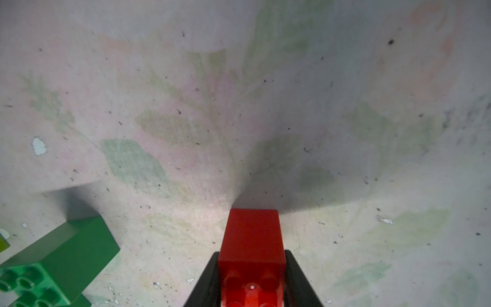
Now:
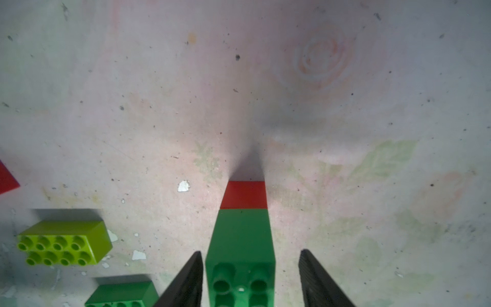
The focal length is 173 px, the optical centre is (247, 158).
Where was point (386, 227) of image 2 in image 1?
[335, 142]
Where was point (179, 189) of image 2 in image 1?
[36, 151]
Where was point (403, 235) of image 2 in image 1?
[370, 151]
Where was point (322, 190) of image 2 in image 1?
[214, 103]
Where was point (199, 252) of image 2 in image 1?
on the gripper
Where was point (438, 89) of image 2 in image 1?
out of view
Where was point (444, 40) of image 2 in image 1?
out of view
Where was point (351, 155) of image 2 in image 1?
[232, 26]
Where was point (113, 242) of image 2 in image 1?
[7, 240]
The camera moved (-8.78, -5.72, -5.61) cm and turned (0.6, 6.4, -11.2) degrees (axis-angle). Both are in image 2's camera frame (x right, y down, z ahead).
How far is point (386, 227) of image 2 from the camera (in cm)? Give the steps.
Match in image 1: (335, 142)
Lens distortion: small
Without the rotation = (335, 142) rotated by (-0.6, -6.4, 11.2) degrees = (313, 159)
Shift in x = 313 - 386 = -73 px
Pixels from centre = 313 - 247 = 66 px
Depth = (focal length * move right - pixels from centre * move ahead) / shift = (173 * (-8.78) - 66 * (-5.61)) / (-73) = (-1518.94 - (-370.26)) / (-73) = -1148.68 / (-73) = 15.7 cm
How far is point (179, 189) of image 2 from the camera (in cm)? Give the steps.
Match in image 1: (36, 151)
Lens distortion: small
Without the rotation = (36, 151) rotated by (-0.6, -6.4, 11.2) degrees = (-13, 102)
Shift in x = -13 - 179 = -192 px
Pixels from centre = -13 - 247 = -260 px
Depth = (focal length * move right - pixels from centre * move ahead) / shift = (173 * (-8.78) - (-260) * (-5.61)) / (-192) = (-1518.94 - 1458.6) / (-192) = -2977.54 / (-192) = 15.5 cm
